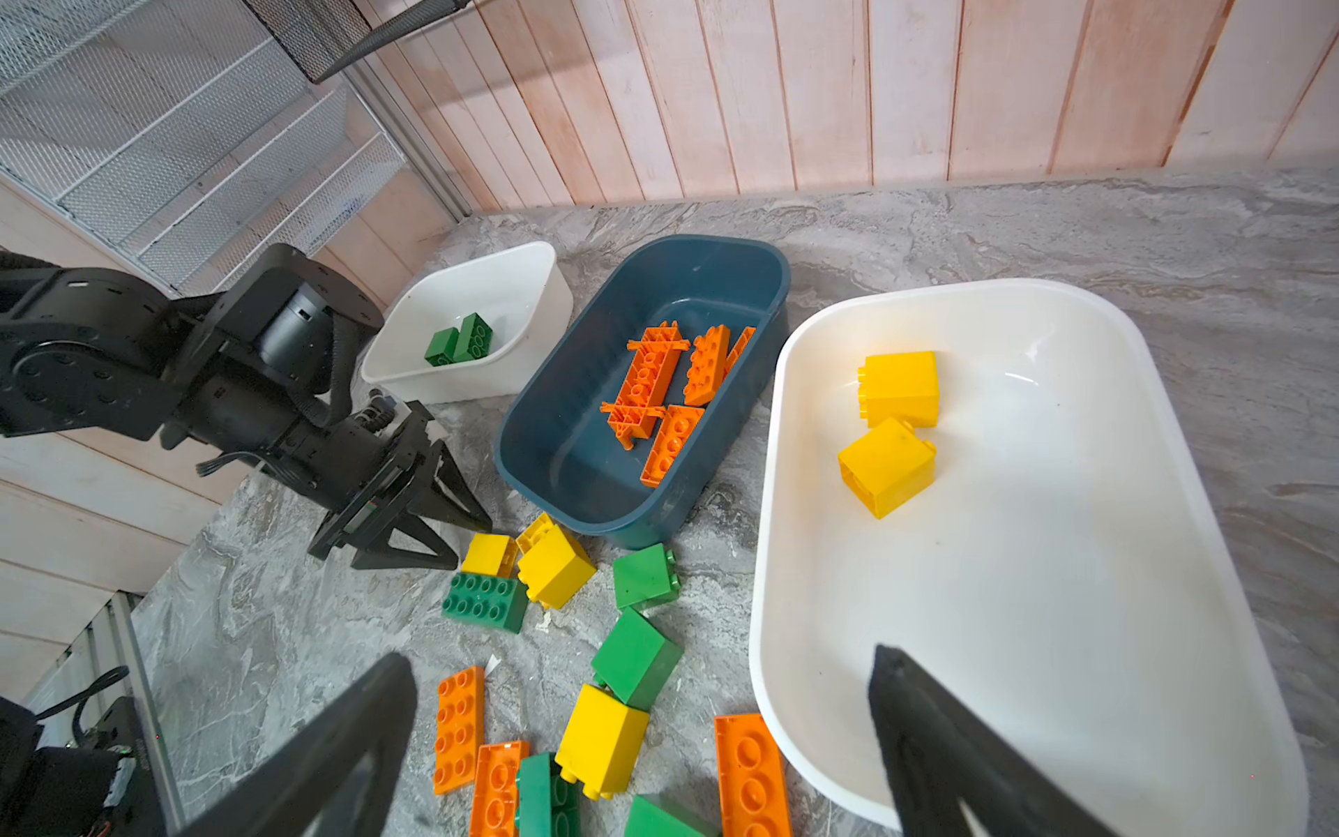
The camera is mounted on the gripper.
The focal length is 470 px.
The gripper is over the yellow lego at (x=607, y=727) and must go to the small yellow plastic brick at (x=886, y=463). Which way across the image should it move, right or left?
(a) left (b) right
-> b
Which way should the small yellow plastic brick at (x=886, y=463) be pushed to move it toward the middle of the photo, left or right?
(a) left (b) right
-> a
